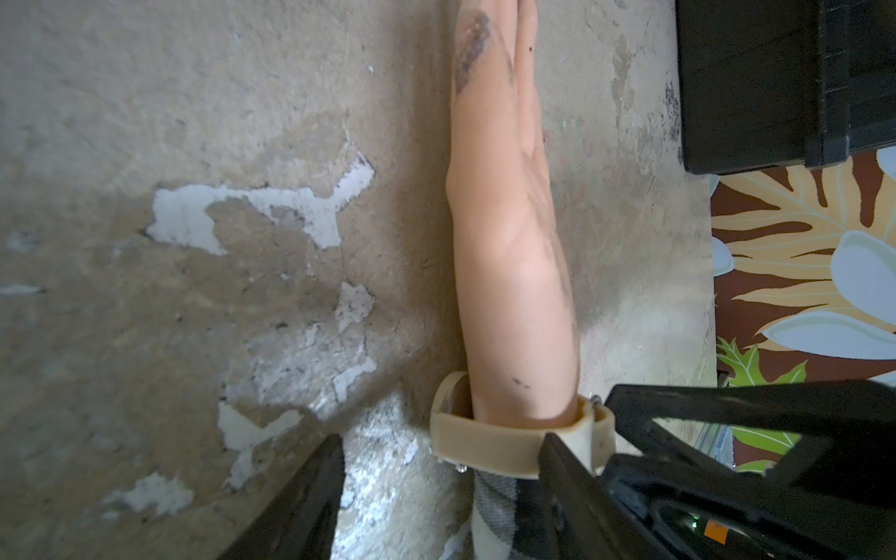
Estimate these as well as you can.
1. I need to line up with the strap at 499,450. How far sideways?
Around 1.7 cm right.
